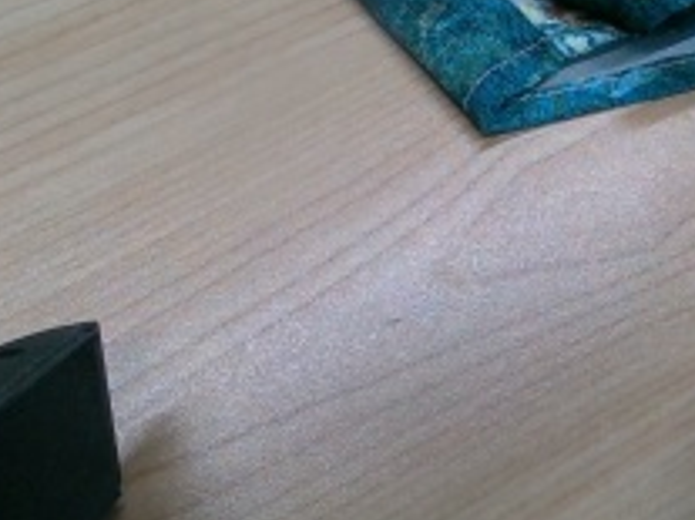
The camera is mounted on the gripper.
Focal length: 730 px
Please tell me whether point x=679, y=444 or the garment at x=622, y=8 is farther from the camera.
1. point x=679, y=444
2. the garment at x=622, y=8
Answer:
2
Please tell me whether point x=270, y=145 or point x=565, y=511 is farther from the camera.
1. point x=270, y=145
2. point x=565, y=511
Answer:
1
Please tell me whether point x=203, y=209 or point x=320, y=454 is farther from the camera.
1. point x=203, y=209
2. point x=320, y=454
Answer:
1
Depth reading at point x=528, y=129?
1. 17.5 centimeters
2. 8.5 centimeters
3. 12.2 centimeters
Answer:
3
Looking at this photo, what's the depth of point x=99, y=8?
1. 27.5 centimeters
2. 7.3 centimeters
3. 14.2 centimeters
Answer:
3
